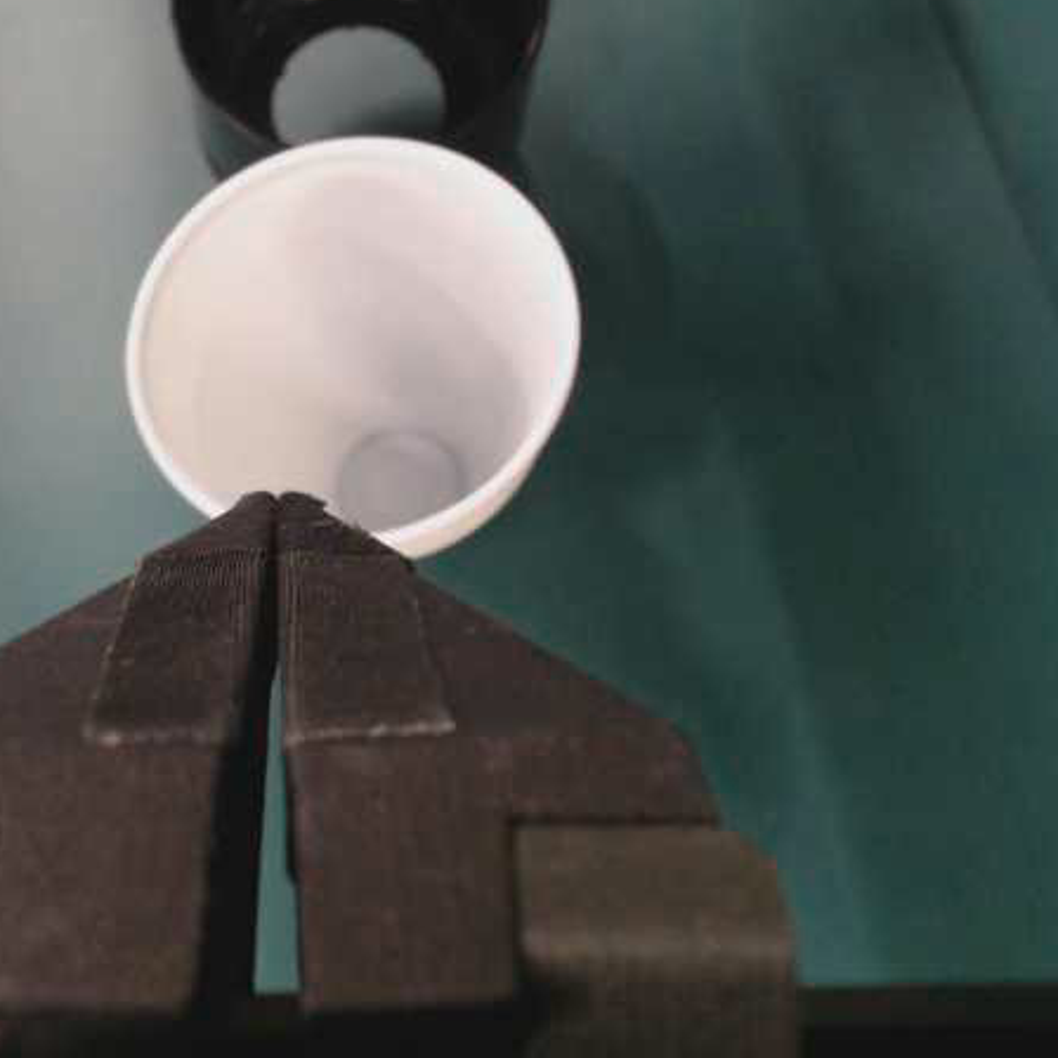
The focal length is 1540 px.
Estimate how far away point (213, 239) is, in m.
0.29
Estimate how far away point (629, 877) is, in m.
0.08
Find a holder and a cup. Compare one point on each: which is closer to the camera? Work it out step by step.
Holder: pixel (497, 17), depth ~ 35.3 cm
Cup: pixel (362, 301), depth ~ 31.6 cm
Depths: 31.6 < 35.3
Closer to the camera: cup
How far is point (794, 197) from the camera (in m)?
0.34
